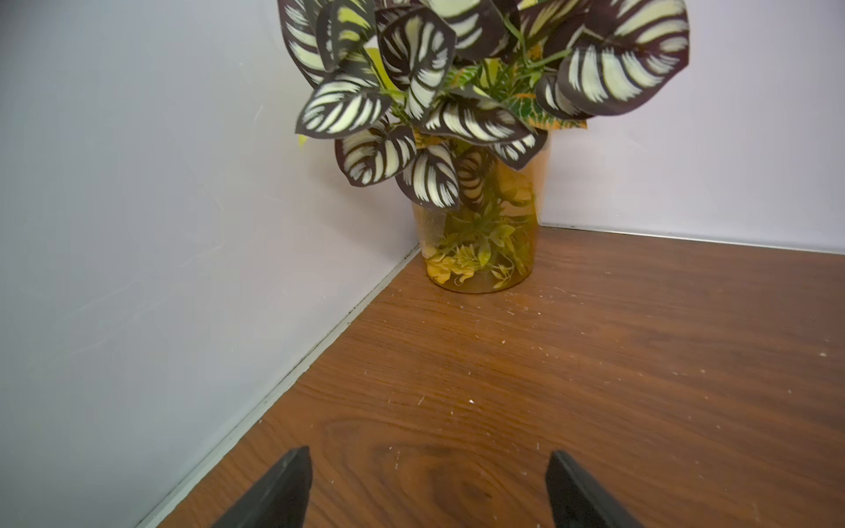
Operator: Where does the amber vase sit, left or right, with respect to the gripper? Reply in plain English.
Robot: Right for the amber vase.
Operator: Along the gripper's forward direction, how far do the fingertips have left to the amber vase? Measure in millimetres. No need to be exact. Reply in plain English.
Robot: 252 mm more.
